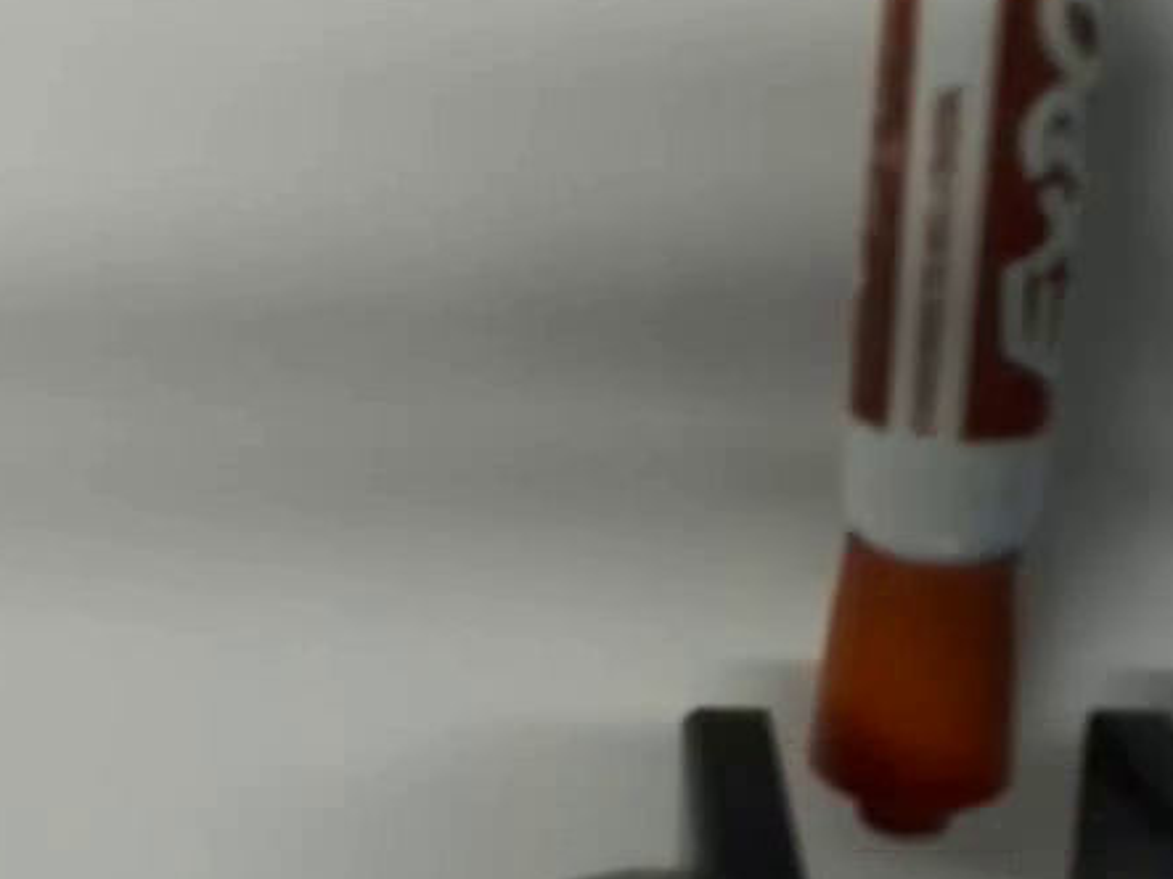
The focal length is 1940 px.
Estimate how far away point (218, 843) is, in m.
0.203
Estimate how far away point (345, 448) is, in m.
0.182
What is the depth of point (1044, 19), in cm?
14.2
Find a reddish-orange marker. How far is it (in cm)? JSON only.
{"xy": [967, 194], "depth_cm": 14.7}
